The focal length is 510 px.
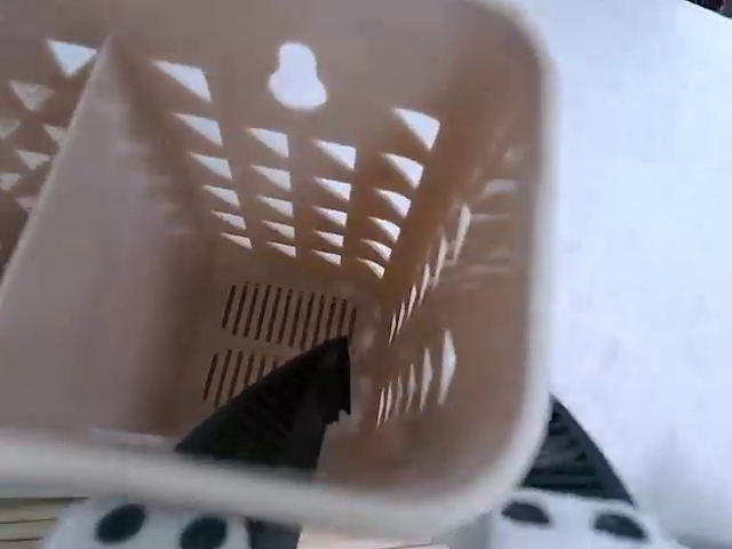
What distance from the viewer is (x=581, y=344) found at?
22.7 cm

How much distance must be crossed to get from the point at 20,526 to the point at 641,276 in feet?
0.892

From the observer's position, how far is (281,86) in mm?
255

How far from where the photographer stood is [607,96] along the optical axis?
27.0 centimetres

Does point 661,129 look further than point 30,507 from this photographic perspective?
Yes

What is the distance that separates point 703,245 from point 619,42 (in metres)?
0.120

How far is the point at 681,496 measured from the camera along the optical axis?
0.697ft

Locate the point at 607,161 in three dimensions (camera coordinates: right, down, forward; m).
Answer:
(0.115, -0.056, 0.257)

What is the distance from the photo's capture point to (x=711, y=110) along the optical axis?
0.275m

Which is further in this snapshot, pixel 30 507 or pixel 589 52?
pixel 589 52

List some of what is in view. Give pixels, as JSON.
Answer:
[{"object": "basket", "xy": [172, 228]}]

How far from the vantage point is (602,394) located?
221 mm

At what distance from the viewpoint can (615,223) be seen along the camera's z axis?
0.810 feet

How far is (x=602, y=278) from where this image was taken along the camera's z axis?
23.7cm

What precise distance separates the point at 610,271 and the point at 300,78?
0.175 m

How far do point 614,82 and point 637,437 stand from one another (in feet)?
0.587

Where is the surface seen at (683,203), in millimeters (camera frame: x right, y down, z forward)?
(152, -35, 255)

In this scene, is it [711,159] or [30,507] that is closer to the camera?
[30,507]
